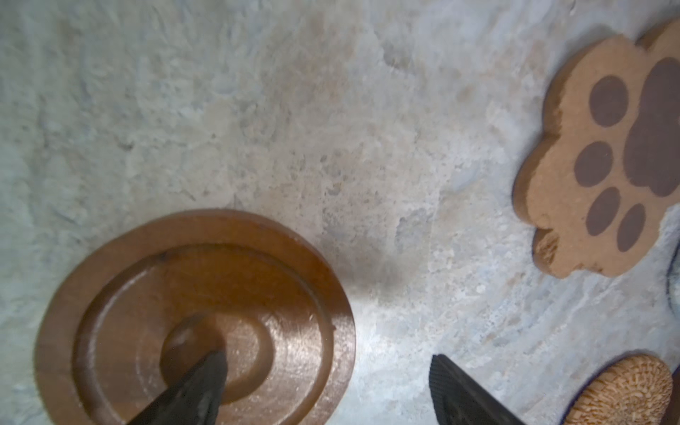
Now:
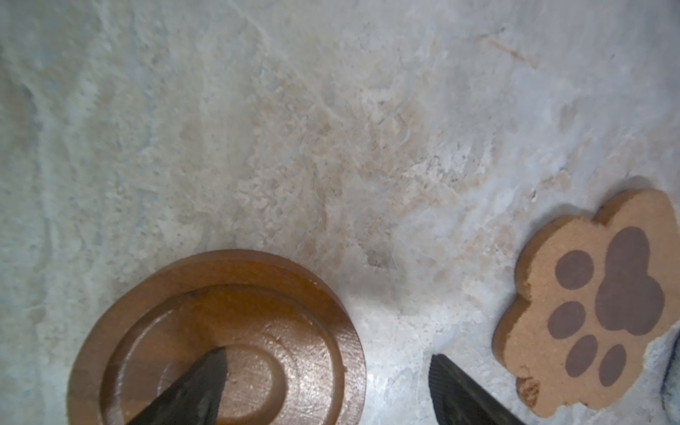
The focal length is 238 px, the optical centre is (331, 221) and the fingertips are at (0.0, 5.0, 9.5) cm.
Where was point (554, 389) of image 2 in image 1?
[572, 247]
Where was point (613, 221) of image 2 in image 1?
[654, 47]
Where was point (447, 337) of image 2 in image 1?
[466, 176]
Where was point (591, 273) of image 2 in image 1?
[625, 110]
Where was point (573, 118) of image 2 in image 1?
out of view
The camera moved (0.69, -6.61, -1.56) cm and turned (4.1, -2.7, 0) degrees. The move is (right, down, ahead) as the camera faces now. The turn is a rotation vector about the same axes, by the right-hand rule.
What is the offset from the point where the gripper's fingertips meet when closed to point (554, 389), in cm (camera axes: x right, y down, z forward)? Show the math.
Same point in image 1: (572, 247)
Lens distortion: small
Without the rotation = (572, 247) rotated by (-4.1, 2.7, 0) degrees = (599, 266)
Shift in y = 266 - 389 = -123 px
Pixels from centre = 266 - 221 = 45 px
Depth = (focal length * move down - pixels from centre * move ahead) / shift = (238 * (-6.61) - 45 * (-1.56)) / (-123) = (-1573.18 - (-70.2)) / (-123) = -1502.98 / (-123) = 12.2 cm
Right of the camera: about 11.5 cm
Down from the camera: about 8.0 cm
From the fingertips = (right, down, depth) - fingertips = (11.5, 8.0, 12.2) - (0.0, 5.0, 9.5) = (11.5, 3.0, 2.7) cm
Is that point where the fingertips would close? no
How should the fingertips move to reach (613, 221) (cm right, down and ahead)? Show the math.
Same point in image 1: (654, 47)
Lens distortion: small
Without the rotation = (654, 47) rotated by (-4.1, 2.7, 0) degrees = (670, 61)
Shift in y = 61 - 221 = -160 px
Pixels from centre = 61 - 221 = -160 px
Depth = (focal length * move down - pixels from centre * move ahead) / shift = (238 * (-6.61) - (-160) * (-1.56)) / (-160) = (-1573.18 - 249.6) / (-160) = -1822.78 / (-160) = 11.4 cm
Right of the camera = (x - centre x) * depth / focal length = (613 - 331) * 11.4 / 238 = 13.5 cm
Down from the camera = (y - centre y) * depth / focal length = (221 - 221) * 11.4 / 238 = 0.0 cm
From the fingertips = (right, down, depth) - fingertips = (13.5, 0.0, 11.4) - (0.0, 5.0, 9.5) = (13.5, -5.0, 1.9) cm
Is that point where the fingertips would close? no
